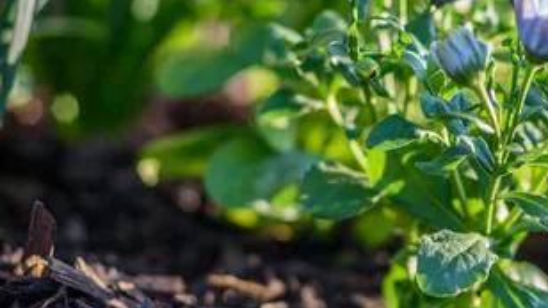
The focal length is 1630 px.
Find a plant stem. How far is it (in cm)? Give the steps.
Location: (506, 152)
Edge pixels: (484, 232), (529, 64)
Span in pixels = sqrt((529 - 484)^2 + (232 - 64)^2) = 174 px
Real span: about 6.5 cm
Depth = focal length * real span / span in pixels = 1630 * 6.5 / 174 = 60.9 cm
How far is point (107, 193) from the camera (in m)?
0.913
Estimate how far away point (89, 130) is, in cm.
98.3
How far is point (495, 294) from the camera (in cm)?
62.8
